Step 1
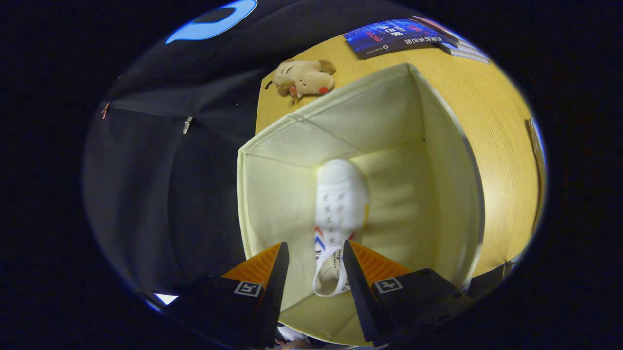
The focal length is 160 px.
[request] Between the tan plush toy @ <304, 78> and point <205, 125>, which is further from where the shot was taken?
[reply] point <205, 125>
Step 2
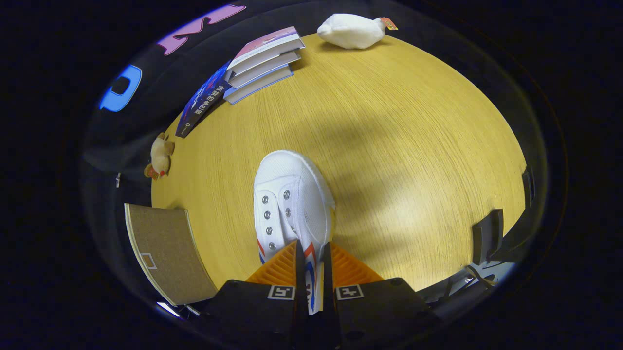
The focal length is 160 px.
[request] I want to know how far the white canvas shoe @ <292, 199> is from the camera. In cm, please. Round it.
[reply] 14
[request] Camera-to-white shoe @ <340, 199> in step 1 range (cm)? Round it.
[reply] 23
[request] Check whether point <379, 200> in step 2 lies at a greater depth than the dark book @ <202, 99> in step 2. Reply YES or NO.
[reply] NO.
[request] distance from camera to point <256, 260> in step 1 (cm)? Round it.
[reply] 10
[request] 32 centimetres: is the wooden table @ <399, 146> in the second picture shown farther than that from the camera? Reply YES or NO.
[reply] NO.
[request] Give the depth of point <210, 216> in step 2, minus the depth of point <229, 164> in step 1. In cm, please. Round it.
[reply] -47
